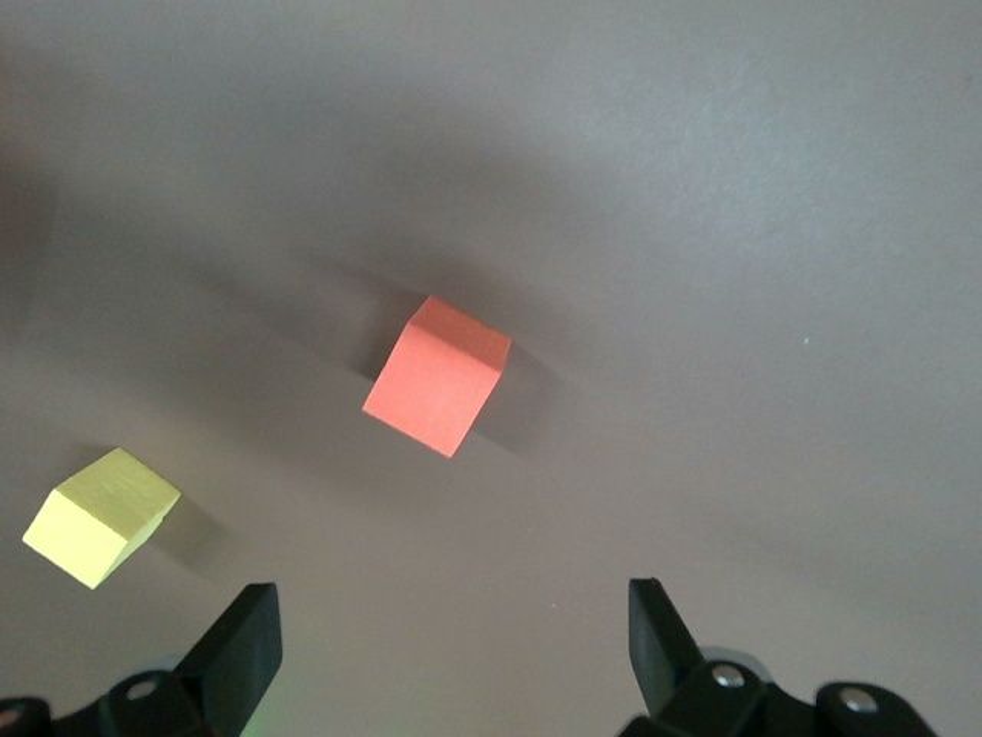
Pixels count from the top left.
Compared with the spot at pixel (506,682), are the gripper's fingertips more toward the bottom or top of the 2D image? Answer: Top
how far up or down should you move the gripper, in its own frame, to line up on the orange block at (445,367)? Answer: Up 43 mm
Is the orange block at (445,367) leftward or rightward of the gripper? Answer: Left
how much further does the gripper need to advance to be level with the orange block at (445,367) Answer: 167 mm
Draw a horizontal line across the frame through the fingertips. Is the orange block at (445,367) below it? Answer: No
